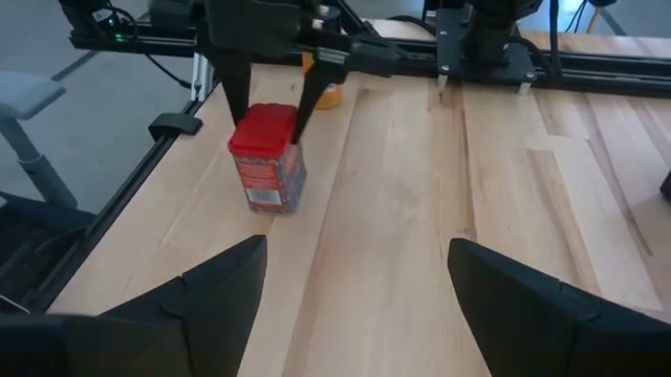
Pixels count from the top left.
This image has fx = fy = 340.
[request] Could you estimate how far the jar @ 267,157 is from the fingertips of the gripper (centimeters)? Tell me briefly.
[reply] Approximately 17.4 cm.
